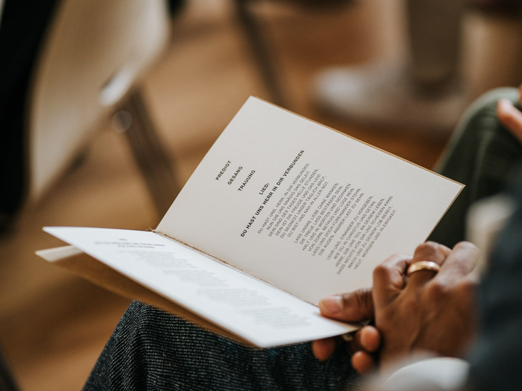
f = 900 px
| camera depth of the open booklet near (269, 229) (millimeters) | 723 |
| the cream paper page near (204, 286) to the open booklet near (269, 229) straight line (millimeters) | 97 |
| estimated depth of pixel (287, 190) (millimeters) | 728 |
